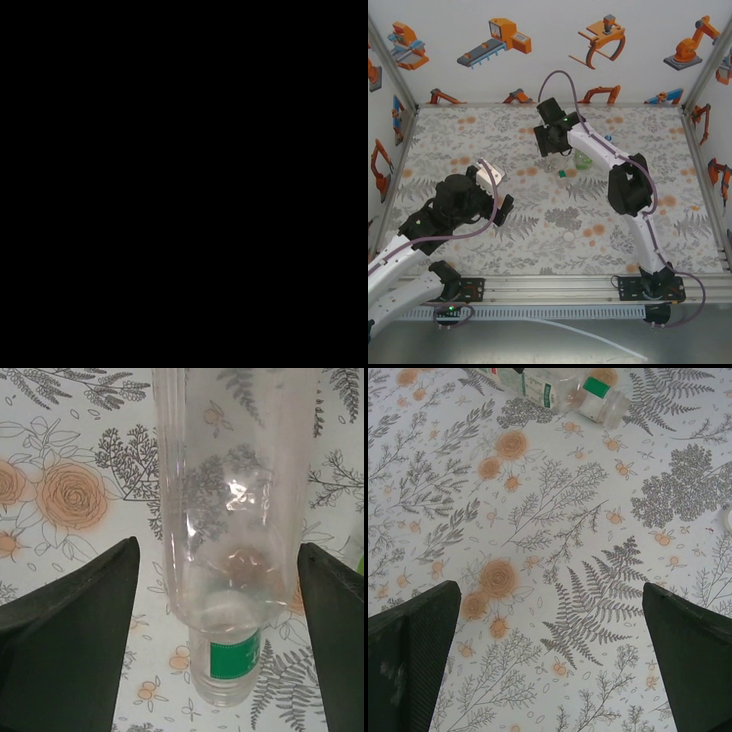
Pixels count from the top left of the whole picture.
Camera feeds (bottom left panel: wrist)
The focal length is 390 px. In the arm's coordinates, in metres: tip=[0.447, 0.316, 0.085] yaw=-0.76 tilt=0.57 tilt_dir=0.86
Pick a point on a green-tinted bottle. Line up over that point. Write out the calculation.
Green-tinted bottle: pixel (233, 660)
Where the gripper would land: (224, 498)
Error right in the picture ≈ 0.007 m
Error up in the picture ≈ -0.076 m
Picture right, in the arm's axes = (cos(yaw), sin(yaw)) = (cos(-0.76), sin(-0.76)) = (0.725, -0.689)
Picture up, in the arm's axes = (-sin(yaw), cos(yaw)) = (0.689, 0.725)
Move = error right * picture right + error up * picture up = 0.007 * (0.725, -0.689) + (-0.076) * (0.689, 0.725) = (-0.047, -0.060) m
New position = tip + move = (0.447, 0.316) + (-0.047, -0.060) = (0.400, 0.256) m
Distance to move = sqrt((-0.047)^2 + (-0.060)^2) = 0.076 m
Lined up before moving (within 0.02 m)? 0.076 >= 0.02, so no
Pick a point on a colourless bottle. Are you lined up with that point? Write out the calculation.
Colourless bottle: pixel (231, 463)
Where the gripper would land: (224, 498)
Error right in the picture ≈ 0.005 m
Error up in the picture ≈ 0.020 m
Picture right, in the arm's axes = (cos(yaw), sin(yaw)) = (cos(-0.76), sin(-0.76)) = (0.725, -0.689)
Picture up, in the arm's axes = (-sin(yaw), cos(yaw)) = (0.689, 0.725)
Move = error right * picture right + error up * picture up = 0.005 * (0.725, -0.689) + 0.020 * (0.689, 0.725) = (0.017, 0.011) m
New position = tip + move = (0.447, 0.316) + (0.017, 0.011) = (0.464, 0.327) m
Distance to move = sqrt(0.017^2 + 0.011^2) = 0.02025 m
Lined up (within 0.02 m)? 0.02025 >= 0.02, so no
